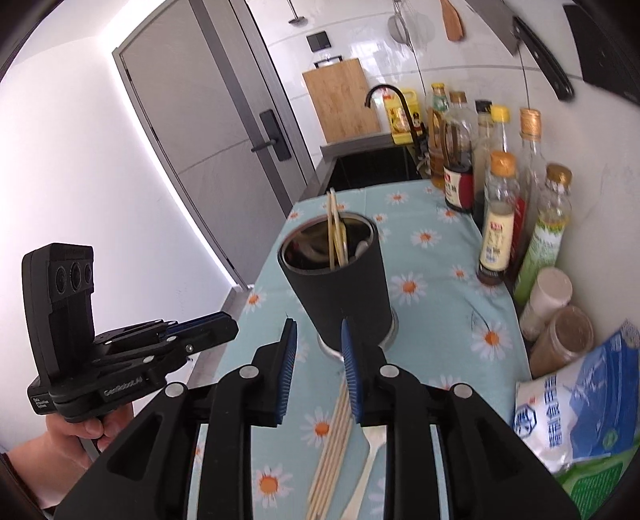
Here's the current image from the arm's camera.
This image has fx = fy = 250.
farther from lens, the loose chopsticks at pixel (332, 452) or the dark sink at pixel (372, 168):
dark sink
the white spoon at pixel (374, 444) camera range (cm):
21.1
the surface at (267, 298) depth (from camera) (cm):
46.1
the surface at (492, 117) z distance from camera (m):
0.237
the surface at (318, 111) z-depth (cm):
93.5
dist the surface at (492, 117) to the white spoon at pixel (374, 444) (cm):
45.2
